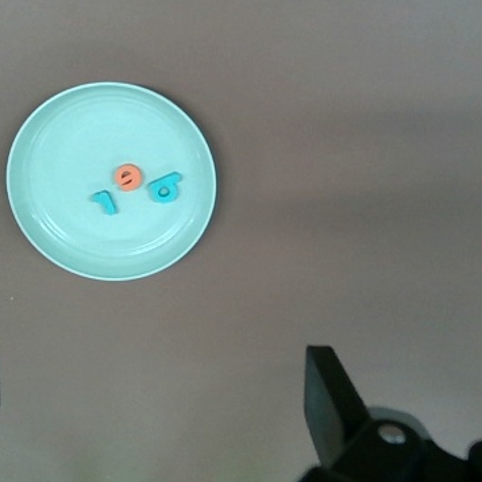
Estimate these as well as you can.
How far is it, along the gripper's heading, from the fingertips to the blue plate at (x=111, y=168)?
35.5 cm along the approach axis.
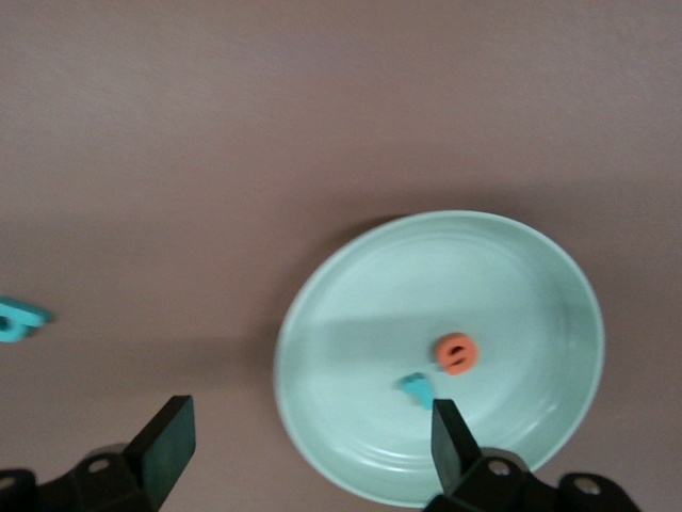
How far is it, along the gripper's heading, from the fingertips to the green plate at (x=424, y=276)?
9.2 cm along the approach axis.
